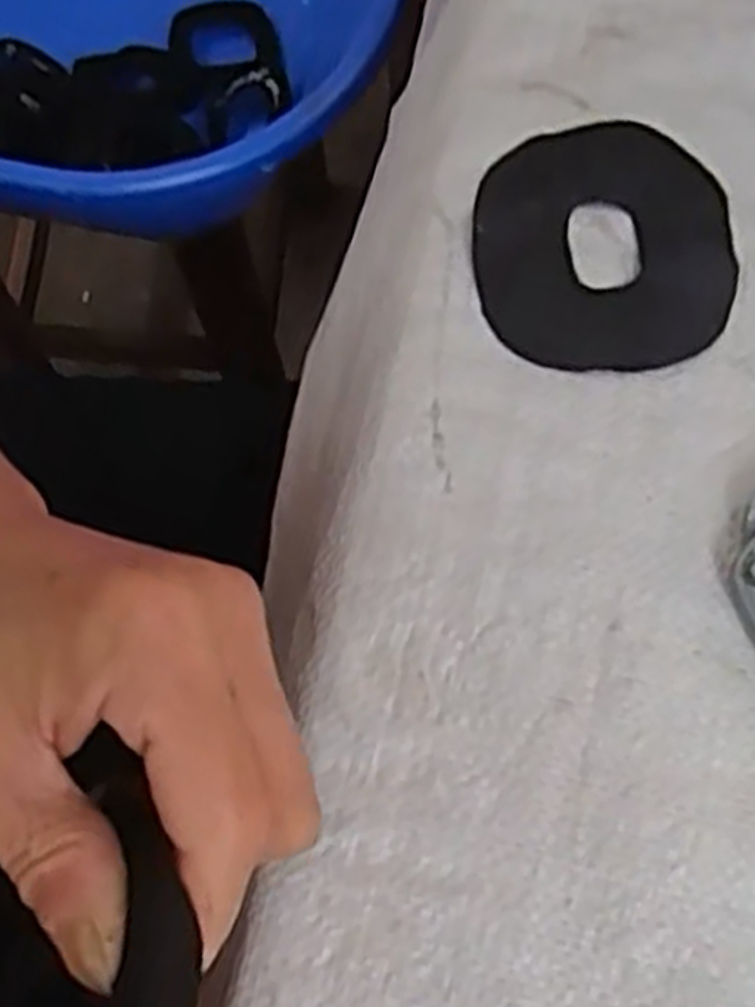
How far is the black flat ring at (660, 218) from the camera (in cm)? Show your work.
Opposite edges: (470, 252), (735, 252)
Real size ≈ 8.0 cm
Size in the image = 735 - 470 = 265 px
Focal length ≈ 1130 px
Distance from the camera = focal length * real size / size in the image = 1130 * 8.0 / 265 = 34.1 cm
